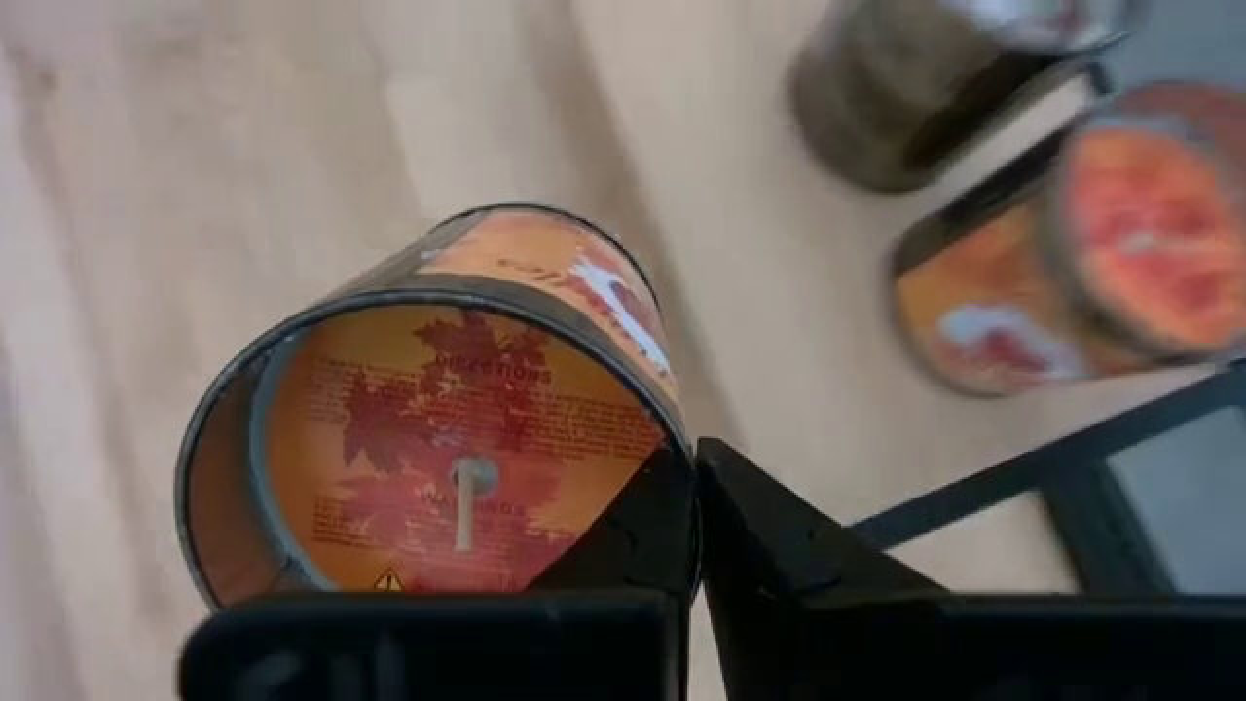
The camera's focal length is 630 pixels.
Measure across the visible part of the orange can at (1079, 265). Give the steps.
Physical size ≈ 6.9 cm
Edges: (1059, 135), (1097, 377)
Size in the image = √((1097 − 1059)² + (377 − 135)²) = 245 px
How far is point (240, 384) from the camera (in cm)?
10.0
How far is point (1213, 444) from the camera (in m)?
0.418
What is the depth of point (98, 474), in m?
0.337
